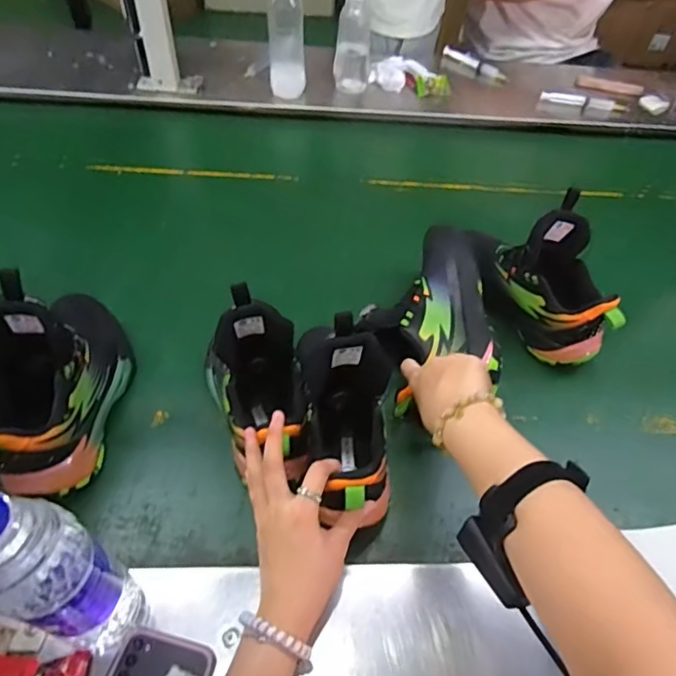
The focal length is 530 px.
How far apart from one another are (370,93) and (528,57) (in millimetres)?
481

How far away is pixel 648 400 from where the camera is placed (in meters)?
0.64

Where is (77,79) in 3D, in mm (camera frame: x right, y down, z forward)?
(-468, -460, 1019)

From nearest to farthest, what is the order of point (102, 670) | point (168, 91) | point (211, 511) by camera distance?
point (102, 670) → point (211, 511) → point (168, 91)

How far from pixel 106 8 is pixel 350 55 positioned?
690 mm

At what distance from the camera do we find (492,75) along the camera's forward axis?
3.531 ft

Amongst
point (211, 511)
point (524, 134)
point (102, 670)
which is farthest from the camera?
point (524, 134)

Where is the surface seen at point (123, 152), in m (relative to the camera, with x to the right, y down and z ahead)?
(-0.344, -0.293, 0.897)

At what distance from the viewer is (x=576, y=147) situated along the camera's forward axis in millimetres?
1061

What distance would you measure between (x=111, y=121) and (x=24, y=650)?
790 millimetres

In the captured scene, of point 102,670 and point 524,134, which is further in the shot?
point 524,134

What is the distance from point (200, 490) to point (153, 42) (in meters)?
0.75

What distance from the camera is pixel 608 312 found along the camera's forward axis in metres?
0.57

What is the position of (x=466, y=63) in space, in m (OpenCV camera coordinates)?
(0.256, -0.538, 1.087)

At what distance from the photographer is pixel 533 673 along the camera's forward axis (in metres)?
0.41

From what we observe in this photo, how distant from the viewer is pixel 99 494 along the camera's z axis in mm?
534

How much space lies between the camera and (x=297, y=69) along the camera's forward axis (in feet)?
3.15

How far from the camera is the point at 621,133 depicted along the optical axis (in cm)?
101.5

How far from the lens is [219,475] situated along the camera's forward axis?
1.794 ft

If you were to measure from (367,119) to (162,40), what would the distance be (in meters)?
0.36

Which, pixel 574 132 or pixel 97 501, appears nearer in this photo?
pixel 97 501

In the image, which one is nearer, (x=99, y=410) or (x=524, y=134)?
(x=99, y=410)

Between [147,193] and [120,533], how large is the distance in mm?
569
